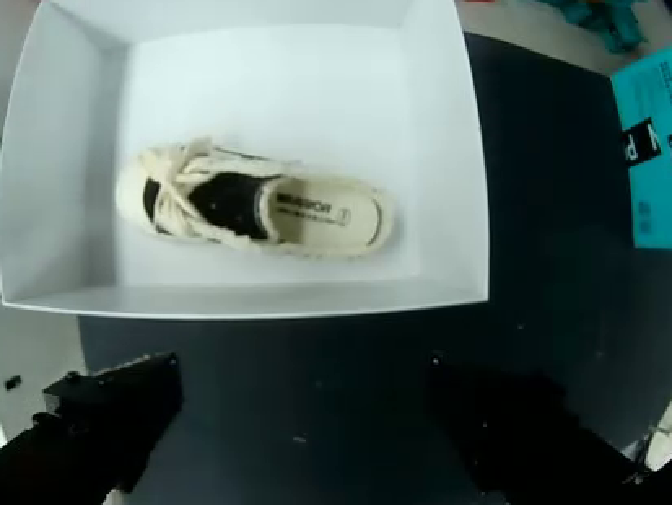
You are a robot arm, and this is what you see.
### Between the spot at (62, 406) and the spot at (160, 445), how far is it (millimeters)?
about 376 mm

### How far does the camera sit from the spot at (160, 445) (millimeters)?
about 335 mm

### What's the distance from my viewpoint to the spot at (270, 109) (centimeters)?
about 32.8 cm

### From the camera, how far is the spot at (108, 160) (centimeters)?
about 31.0 cm

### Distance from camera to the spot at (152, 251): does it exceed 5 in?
yes

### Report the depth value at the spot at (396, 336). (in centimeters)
about 35.6 cm

